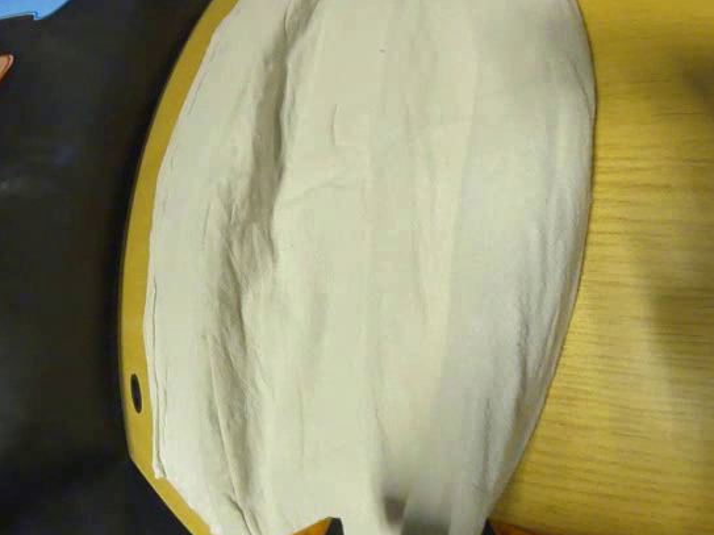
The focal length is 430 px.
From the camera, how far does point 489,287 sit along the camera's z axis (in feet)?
0.401

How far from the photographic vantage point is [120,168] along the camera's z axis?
1.941 feet

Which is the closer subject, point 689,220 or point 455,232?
point 689,220

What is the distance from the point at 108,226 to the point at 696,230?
0.688m

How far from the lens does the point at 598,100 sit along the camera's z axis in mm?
109

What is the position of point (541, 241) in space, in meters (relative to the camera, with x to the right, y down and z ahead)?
(0.053, -0.010, 0.115)

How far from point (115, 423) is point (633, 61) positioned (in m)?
0.722

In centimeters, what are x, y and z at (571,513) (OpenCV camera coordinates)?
(6.5, 8.4, 9.6)

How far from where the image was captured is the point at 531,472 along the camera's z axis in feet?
0.358

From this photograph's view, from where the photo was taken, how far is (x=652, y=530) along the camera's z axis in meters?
0.076

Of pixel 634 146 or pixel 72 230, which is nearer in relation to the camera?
pixel 634 146

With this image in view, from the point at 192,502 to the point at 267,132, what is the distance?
13.71 inches

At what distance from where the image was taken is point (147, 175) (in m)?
0.530

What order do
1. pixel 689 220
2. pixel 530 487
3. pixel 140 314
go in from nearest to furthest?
pixel 689 220 → pixel 530 487 → pixel 140 314

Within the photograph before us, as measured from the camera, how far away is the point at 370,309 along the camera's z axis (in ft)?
0.546

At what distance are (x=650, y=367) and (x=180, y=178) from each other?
0.371m

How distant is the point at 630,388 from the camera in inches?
3.67

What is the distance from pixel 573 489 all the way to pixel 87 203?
686 mm

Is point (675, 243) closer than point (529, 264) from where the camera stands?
Yes

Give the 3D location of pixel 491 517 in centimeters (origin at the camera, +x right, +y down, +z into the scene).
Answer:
(4.5, 9.6, 11.5)

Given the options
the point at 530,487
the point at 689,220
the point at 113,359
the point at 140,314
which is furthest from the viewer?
the point at 113,359

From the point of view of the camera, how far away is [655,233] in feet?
0.311

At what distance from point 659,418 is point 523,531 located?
64 millimetres
